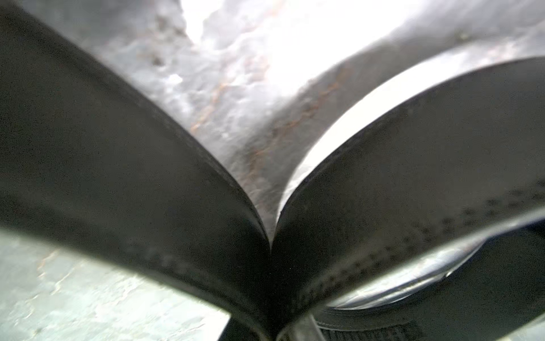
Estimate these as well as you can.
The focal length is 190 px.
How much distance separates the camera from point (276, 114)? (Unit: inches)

2.4 inches

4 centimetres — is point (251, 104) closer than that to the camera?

nope

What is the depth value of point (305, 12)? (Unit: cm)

4.9 centimetres

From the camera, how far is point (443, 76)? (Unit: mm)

62 millimetres

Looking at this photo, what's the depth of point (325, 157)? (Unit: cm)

7.2 centimetres

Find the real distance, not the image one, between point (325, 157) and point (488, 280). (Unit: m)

0.133 metres

